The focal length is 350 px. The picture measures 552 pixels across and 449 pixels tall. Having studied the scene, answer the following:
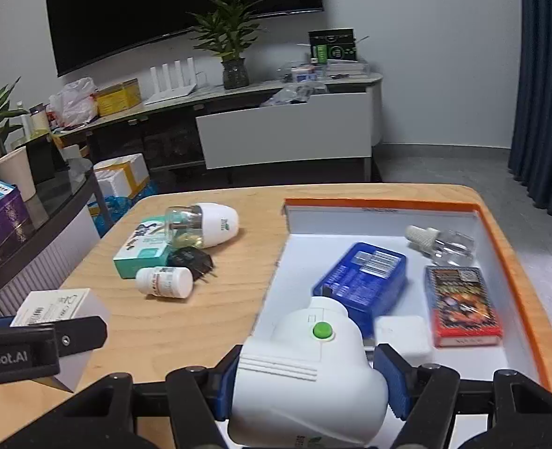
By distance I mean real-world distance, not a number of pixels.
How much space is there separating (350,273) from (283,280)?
0.084 m

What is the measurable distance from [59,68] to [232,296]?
6.145 ft

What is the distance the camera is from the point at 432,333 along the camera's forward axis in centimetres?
25.6

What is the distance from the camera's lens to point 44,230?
47.0 cm

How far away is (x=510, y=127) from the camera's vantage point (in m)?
1.403

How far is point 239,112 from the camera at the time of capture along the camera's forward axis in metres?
1.156

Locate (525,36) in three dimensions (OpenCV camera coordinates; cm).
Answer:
(100.1, -83.9, 103.2)

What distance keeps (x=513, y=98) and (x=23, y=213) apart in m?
1.859

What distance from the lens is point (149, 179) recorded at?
4.627 ft

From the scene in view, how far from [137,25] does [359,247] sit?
1598 millimetres

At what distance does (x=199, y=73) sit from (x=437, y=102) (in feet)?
3.633

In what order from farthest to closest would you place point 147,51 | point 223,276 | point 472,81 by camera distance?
point 147,51, point 472,81, point 223,276

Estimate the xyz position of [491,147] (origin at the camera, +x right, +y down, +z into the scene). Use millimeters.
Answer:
(1059, -421, 1488)

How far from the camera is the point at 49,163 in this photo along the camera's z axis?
692 mm

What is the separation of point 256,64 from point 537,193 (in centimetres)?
132.2

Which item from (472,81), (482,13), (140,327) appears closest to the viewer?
(140,327)

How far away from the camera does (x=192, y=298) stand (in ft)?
1.167

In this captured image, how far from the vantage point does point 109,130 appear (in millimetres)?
1377

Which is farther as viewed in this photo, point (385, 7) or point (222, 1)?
point (385, 7)

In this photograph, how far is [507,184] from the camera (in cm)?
130.0

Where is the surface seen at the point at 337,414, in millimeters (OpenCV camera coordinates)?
(18, 57, 93)

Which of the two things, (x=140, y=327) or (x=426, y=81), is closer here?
(x=140, y=327)

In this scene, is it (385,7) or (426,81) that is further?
(426,81)
